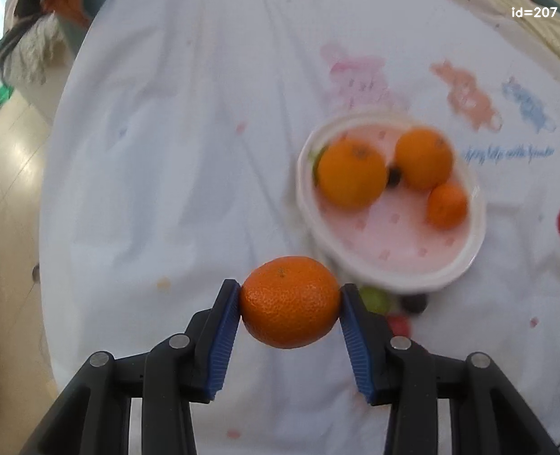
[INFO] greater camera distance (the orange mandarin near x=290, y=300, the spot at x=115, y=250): the spot at x=115, y=250
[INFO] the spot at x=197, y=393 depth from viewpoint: 6.5 cm
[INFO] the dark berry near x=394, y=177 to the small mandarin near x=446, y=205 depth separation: 3.5 cm
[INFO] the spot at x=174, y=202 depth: 22.5 cm
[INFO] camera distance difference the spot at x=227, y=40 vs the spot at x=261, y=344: 12.4 cm
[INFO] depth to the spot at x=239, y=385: 17.5 cm
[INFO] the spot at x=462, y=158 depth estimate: 25.3 cm
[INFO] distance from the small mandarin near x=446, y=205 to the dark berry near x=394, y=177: 6.0 cm
